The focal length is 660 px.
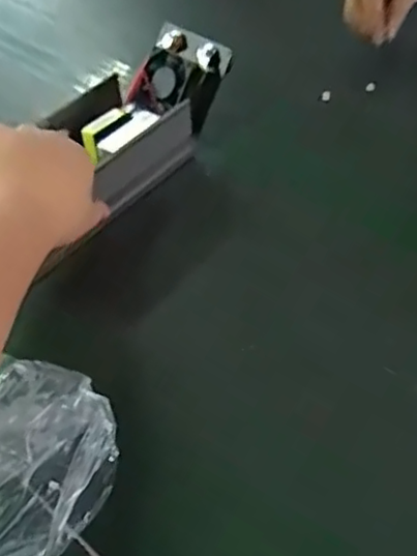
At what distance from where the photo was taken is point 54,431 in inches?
16.68

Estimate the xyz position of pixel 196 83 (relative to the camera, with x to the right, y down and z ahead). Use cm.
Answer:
(-1.3, -19.0, 68.8)

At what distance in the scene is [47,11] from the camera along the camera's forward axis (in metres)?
1.008

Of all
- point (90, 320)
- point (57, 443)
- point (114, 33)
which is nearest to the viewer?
point (57, 443)

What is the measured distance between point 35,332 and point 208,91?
0.306 metres

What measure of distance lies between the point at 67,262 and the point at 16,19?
53.8 cm

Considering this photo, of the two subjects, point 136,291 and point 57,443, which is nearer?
point 57,443

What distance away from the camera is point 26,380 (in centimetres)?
43.7

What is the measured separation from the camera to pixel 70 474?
0.424 m

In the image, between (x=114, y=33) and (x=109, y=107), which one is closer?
(x=109, y=107)

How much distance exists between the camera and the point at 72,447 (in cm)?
42.9

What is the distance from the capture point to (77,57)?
0.946 m

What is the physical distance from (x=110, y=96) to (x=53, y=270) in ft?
0.685

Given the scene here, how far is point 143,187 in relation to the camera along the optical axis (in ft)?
2.167

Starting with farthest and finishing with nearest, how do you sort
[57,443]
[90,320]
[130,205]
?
[130,205]
[90,320]
[57,443]

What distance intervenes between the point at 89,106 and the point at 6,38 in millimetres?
337

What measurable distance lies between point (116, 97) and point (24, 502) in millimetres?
448

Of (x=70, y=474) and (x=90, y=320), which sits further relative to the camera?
(x=90, y=320)

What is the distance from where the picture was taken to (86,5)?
3.343 ft

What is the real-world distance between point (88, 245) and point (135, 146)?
0.101 m

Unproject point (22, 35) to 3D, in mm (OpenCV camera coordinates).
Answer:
(-256, -327, 953)

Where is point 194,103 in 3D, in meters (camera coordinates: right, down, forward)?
(-0.015, -0.172, 0.691)

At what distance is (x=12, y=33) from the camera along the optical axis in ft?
3.122
